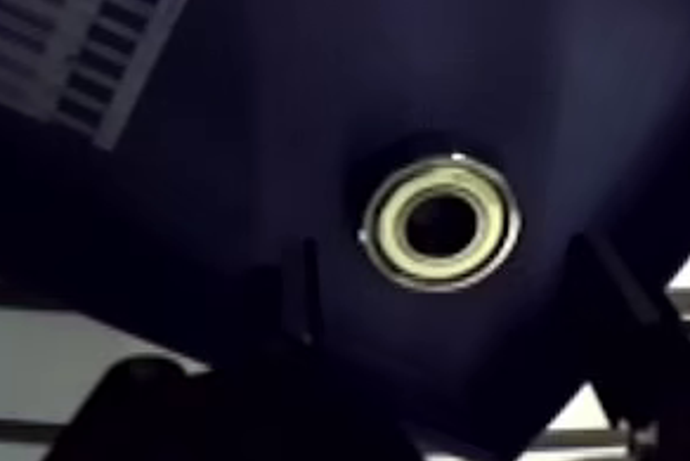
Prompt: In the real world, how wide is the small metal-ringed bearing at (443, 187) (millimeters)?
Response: My estimate is 34 millimeters.

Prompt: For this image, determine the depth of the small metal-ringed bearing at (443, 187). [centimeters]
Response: I'd say 19.0 centimeters.

